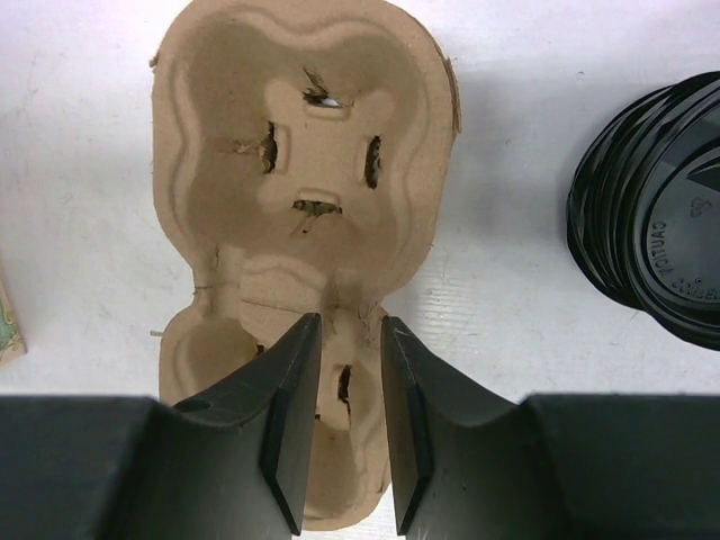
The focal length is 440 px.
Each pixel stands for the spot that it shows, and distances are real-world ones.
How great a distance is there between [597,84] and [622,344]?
125mm

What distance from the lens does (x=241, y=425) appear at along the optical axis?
0.163 ft

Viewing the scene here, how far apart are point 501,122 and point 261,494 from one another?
0.187 meters

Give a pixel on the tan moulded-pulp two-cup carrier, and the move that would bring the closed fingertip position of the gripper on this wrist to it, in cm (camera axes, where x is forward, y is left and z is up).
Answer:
(304, 146), offset (4.2, 2.0, 7.1)

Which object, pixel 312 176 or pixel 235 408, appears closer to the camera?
pixel 235 408

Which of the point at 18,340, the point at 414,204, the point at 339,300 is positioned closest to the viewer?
the point at 414,204

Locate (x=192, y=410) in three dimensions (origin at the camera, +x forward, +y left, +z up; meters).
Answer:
(0.070, 0.026, -0.022)

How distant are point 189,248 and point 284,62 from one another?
77 mm

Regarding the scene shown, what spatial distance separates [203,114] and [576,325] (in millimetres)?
197

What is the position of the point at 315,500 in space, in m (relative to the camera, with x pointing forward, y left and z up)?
(0.195, 0.019, -0.103)

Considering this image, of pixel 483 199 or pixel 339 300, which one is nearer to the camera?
pixel 339 300

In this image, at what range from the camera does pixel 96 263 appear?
10.33 inches

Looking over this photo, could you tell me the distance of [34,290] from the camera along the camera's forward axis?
27.7 centimetres

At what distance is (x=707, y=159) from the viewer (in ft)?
0.464

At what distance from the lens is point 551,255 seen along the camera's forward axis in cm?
21.4

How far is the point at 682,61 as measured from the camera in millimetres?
181

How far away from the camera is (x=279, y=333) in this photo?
0.171 meters

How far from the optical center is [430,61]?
13.4cm
